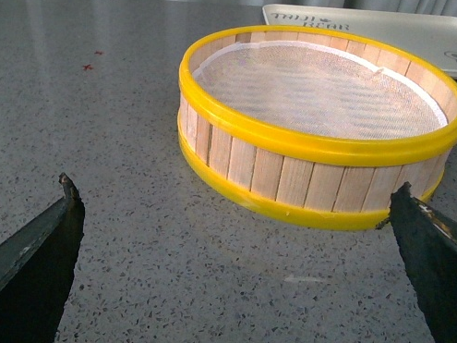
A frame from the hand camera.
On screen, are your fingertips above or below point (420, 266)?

above

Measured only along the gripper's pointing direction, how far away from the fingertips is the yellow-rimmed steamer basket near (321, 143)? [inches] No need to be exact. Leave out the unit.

4

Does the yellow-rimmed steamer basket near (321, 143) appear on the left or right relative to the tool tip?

right

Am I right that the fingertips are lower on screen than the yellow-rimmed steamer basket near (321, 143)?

yes

